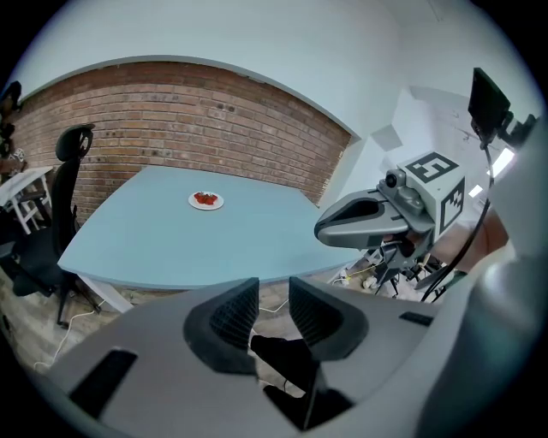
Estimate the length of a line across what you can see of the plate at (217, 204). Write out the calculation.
Actual size: about 14.5 cm
Opposite edges: (188, 200), (223, 200)
Apparent size = 223 - 188 = 35 px
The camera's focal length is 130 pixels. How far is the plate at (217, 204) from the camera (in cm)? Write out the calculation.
Distance from the camera = focal length * actual size / apparent size = 130 * 14.5 / 35 = 53.9 cm
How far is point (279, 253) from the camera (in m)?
0.414
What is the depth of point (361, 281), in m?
1.531
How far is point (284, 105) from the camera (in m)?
0.694
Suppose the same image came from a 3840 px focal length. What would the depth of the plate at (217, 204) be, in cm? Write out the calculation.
Distance from the camera = focal length * actual size / apparent size = 3840 * 14.5 / 35 = 1590.9 cm
